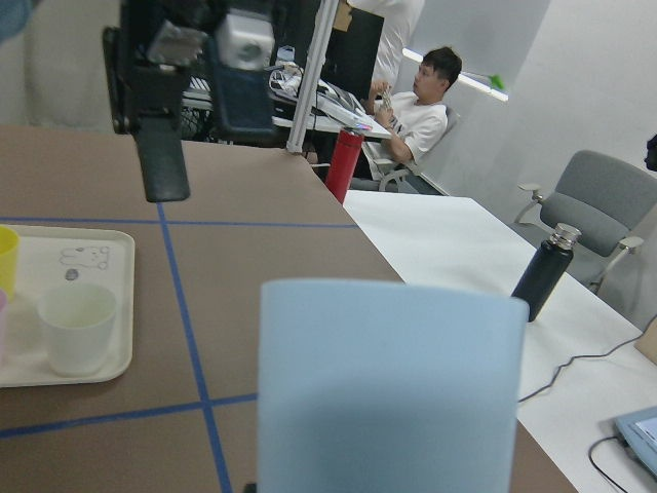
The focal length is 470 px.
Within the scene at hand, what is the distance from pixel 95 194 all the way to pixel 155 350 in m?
0.409

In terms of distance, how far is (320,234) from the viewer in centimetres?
94.4

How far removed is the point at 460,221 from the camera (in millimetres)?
1451

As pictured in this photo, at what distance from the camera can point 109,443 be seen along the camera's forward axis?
0.468 metres

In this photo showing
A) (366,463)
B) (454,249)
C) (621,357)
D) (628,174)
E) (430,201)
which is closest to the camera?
(366,463)

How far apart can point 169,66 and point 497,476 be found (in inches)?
11.55

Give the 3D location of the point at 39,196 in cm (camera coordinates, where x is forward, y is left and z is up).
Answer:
(80.6, 49.3, 8.2)

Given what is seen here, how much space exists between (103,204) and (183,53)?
0.625 metres

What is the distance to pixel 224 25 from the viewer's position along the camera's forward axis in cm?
26.6

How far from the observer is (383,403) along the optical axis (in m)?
0.113

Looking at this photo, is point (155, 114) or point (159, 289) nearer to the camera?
point (155, 114)

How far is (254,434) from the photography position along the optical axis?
51.8 cm

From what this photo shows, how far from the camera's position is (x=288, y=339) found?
118 mm

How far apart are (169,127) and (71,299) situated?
0.290 m

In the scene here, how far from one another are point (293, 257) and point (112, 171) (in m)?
0.419

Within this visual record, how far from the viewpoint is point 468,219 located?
4.870 ft

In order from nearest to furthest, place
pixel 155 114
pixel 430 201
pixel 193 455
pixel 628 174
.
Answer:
pixel 155 114, pixel 193 455, pixel 430 201, pixel 628 174

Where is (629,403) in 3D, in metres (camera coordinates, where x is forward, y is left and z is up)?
(0.906, -0.575, -0.303)

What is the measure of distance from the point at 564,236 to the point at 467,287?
0.247m

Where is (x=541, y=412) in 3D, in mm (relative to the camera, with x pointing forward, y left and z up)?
(822, -367, -290)

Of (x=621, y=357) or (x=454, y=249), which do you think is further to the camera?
(x=454, y=249)

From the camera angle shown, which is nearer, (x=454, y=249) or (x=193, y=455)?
(x=193, y=455)

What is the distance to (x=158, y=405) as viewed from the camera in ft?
1.707
